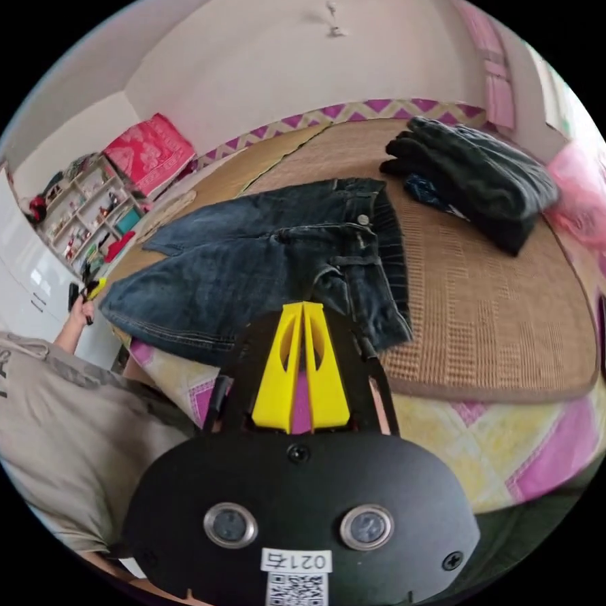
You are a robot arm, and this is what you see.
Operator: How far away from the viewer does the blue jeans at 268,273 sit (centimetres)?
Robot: Approximately 44.8 cm
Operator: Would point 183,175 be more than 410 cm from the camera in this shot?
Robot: No
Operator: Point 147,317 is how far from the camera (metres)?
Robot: Approximately 0.559 m
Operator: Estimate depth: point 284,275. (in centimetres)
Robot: Approximately 42.4 cm
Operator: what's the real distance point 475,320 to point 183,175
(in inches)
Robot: Approximately 158.4 in
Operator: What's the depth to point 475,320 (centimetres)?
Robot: Approximately 26.8 cm
